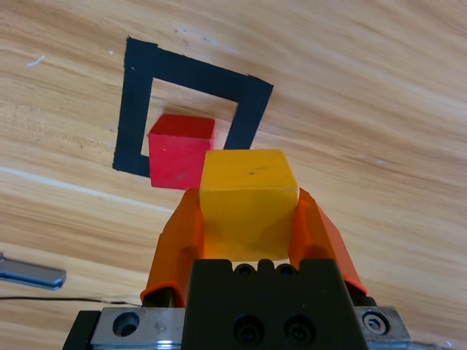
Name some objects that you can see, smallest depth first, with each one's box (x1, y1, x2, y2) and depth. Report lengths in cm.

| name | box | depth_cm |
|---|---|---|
| red cube | [148, 114, 215, 190] | 18.2 |
| black tape square | [113, 38, 273, 177] | 19.4 |
| metal bar | [0, 253, 66, 290] | 28.6 |

